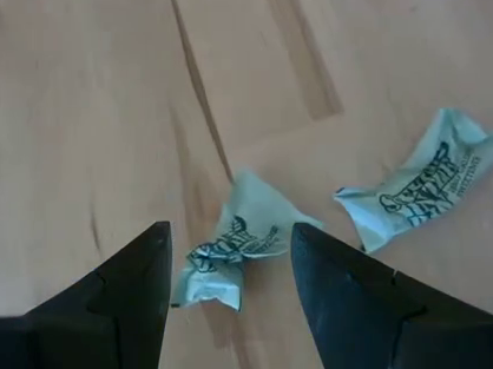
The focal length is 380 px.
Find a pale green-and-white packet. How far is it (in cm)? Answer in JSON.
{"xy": [458, 152], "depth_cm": 11.4}
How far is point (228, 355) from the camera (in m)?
0.125
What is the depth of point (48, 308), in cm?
6.1
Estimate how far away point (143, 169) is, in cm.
14.3
